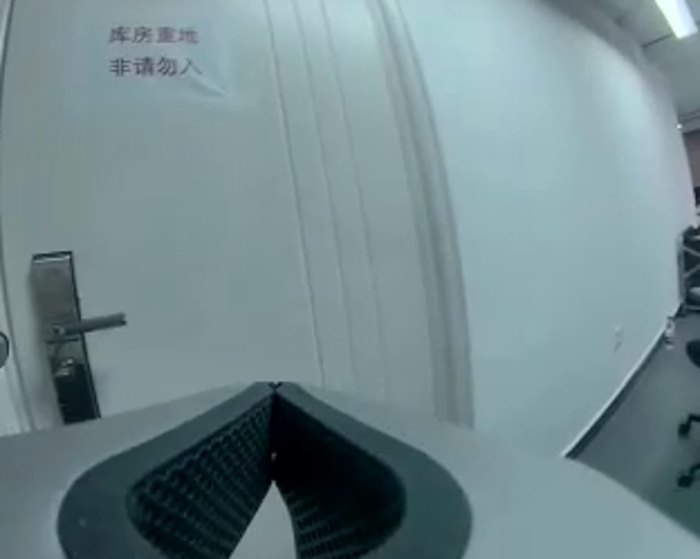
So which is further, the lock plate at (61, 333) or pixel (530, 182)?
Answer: pixel (530, 182)
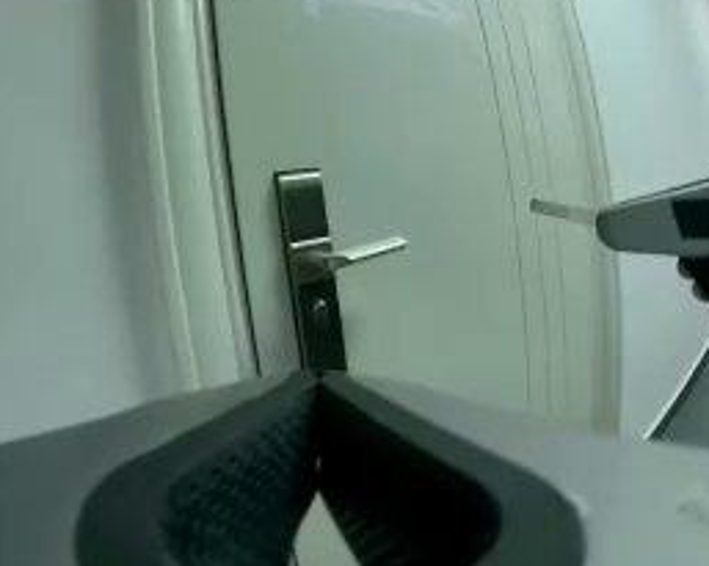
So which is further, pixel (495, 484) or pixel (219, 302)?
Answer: pixel (219, 302)
